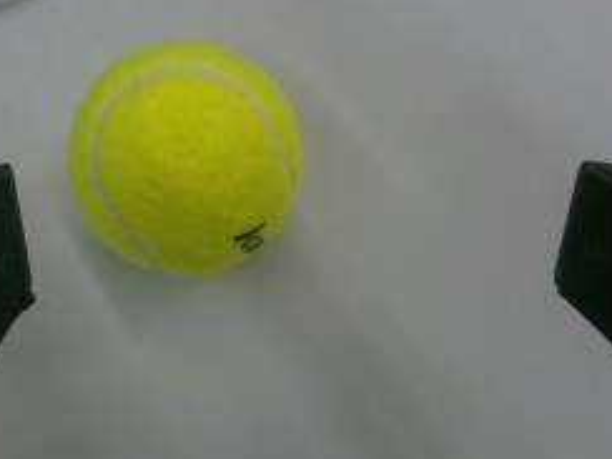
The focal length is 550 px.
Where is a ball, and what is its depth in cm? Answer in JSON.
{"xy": [184, 156], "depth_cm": 13.1}
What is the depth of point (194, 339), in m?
0.17
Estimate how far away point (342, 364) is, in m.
0.17
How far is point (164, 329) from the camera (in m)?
0.17
